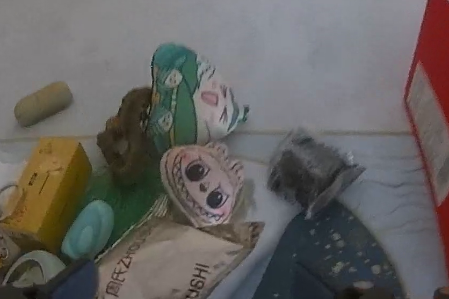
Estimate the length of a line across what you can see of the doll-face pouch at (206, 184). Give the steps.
Actual size ≈ 4.8 cm
Endpoints: (163, 186), (243, 184)
Size in the image = √((243 - 163)² + (186 - 184)²) = 80 px
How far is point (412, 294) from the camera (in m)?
0.185
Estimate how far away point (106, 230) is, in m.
0.216
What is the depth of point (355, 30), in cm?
33.2
